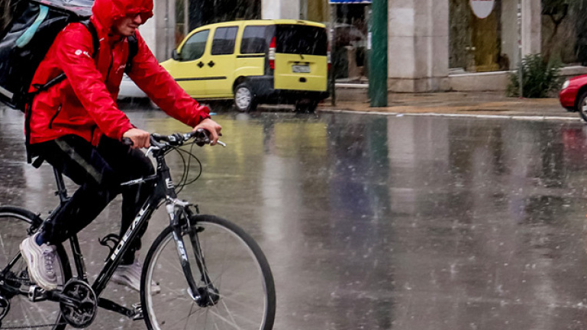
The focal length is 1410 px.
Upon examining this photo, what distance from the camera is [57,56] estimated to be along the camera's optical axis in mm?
5813

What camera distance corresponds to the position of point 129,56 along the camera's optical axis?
609 cm

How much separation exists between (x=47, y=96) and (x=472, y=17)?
92.1 feet

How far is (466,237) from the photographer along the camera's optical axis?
9.86 metres

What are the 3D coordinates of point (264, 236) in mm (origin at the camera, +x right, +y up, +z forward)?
(-203, -500, 9910)

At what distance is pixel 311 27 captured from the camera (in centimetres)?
2626

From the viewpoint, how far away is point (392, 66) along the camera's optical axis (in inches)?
1251

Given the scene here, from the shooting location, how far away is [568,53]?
36.0 m

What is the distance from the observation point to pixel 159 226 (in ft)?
32.8

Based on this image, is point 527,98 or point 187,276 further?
point 527,98

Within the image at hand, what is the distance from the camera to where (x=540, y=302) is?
7.48 meters

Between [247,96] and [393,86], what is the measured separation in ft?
21.3

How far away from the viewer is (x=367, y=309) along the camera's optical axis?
7.30m

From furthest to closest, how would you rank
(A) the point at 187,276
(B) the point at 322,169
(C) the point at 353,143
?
(C) the point at 353,143
(B) the point at 322,169
(A) the point at 187,276

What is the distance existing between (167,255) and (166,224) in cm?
443

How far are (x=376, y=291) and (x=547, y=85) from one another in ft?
73.7

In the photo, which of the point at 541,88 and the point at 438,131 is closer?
the point at 438,131

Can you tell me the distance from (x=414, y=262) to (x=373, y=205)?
2862 mm

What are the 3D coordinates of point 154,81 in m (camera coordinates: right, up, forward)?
(-0.60, 0.36, 6.10)

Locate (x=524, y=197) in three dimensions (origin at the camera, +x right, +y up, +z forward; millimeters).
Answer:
(1991, -279, 12208)

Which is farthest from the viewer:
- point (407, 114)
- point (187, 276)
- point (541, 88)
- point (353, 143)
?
point (541, 88)

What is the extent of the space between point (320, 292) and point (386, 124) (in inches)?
570

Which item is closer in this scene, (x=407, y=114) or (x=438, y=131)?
(x=438, y=131)
